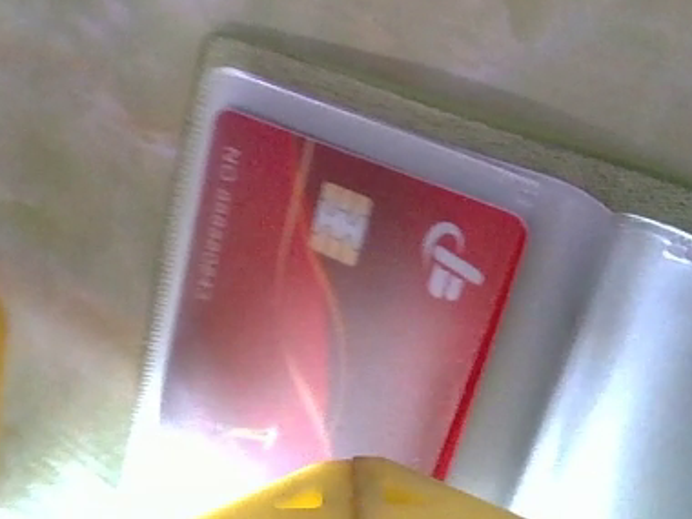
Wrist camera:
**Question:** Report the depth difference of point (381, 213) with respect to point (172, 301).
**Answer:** Around -3.1 centimetres.

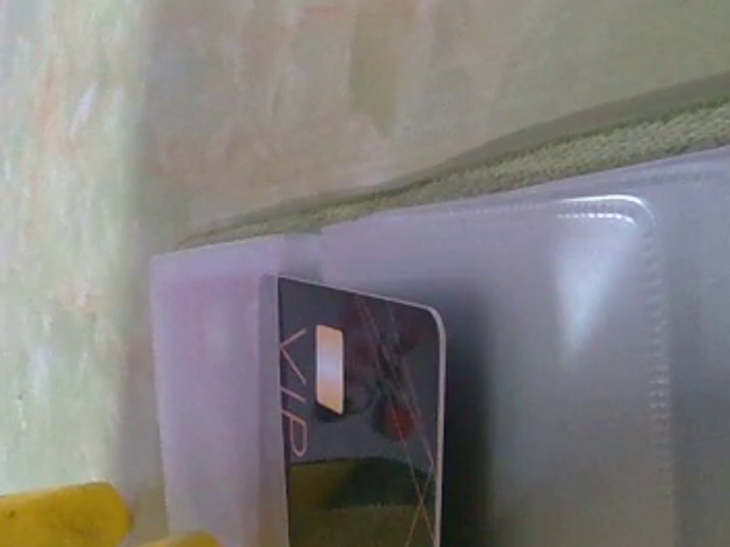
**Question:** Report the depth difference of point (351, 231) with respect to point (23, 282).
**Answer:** Around -20.1 centimetres.

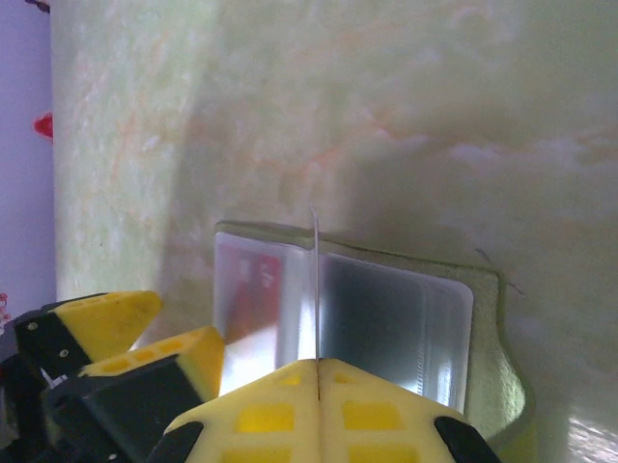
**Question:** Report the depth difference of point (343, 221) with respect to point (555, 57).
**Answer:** Around 5.3 centimetres.

